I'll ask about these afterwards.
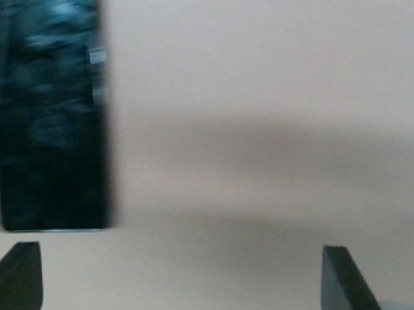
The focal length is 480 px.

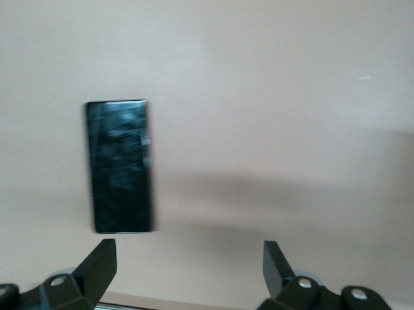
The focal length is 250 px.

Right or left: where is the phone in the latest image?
Left
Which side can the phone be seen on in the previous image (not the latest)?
Left
